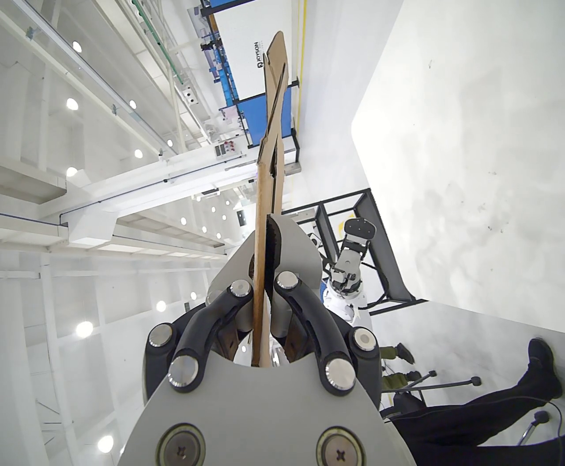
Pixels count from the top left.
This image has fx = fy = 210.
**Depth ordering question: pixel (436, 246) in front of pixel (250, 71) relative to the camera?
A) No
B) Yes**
B

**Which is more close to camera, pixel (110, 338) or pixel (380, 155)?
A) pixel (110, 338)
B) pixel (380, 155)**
B

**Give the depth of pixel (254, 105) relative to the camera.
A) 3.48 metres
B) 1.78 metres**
A

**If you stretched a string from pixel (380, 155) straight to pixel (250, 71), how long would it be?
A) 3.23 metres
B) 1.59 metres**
A

